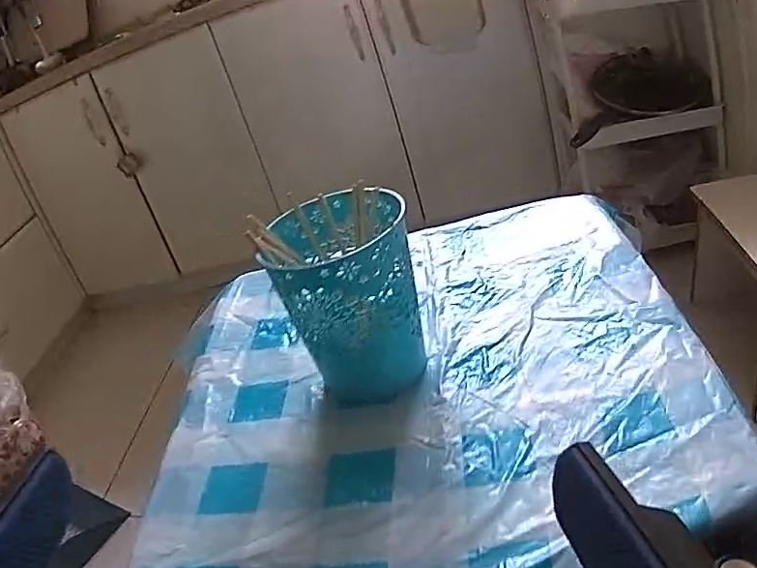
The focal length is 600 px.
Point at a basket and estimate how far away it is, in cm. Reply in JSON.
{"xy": [353, 306], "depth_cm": 46.6}
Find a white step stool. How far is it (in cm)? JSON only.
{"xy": [756, 236], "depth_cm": 75.4}
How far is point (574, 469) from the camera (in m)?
0.106
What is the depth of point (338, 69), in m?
1.351
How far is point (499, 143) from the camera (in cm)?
138.6
